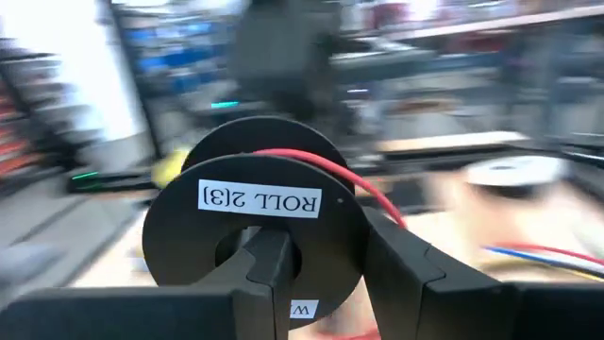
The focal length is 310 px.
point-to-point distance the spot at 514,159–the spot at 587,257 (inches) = 8.4
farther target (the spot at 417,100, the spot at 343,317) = spot at 417,100
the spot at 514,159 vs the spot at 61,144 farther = spot at 61,144
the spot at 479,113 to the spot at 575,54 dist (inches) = 32.6
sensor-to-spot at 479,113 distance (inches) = 112.0
